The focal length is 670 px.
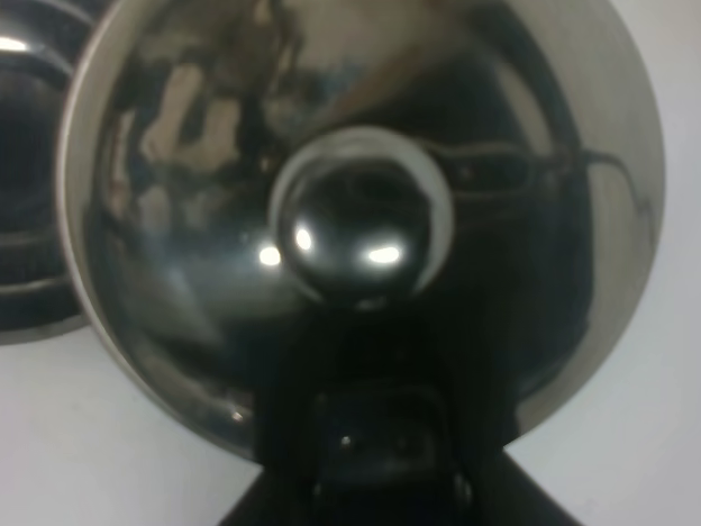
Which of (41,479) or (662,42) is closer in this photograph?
(41,479)

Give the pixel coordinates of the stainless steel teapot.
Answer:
[362,227]

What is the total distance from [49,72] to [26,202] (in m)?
0.03

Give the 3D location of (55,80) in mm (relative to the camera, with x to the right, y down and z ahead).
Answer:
(-67, -41, 155)

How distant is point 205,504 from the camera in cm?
22.9

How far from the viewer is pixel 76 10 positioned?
0.15 m

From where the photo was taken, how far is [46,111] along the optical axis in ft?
0.52

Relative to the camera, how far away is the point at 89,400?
19.2 cm

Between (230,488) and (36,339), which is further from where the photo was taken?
(230,488)

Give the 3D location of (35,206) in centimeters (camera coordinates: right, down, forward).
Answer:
(-7.5, -1.3, 16.2)

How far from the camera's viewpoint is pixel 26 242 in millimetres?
164

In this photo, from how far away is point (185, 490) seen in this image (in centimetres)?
22.2

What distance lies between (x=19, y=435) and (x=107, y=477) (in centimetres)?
3.1

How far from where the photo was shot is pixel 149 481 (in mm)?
213

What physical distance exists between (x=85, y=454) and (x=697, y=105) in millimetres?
290

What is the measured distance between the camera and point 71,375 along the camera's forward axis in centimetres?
18.6

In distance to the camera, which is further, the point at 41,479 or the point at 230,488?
the point at 230,488

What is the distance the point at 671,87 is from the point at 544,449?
17.4 centimetres
